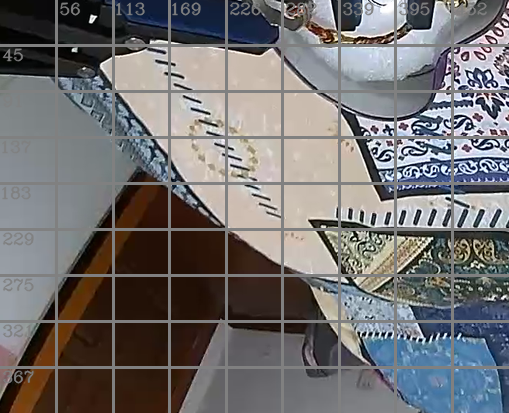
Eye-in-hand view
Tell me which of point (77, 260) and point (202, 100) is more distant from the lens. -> point (77, 260)
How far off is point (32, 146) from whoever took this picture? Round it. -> 108 centimetres
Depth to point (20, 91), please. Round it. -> 105 centimetres
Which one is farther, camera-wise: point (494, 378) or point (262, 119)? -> point (494, 378)
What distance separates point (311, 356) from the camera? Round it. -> 160 centimetres
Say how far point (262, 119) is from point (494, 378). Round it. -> 53 centimetres
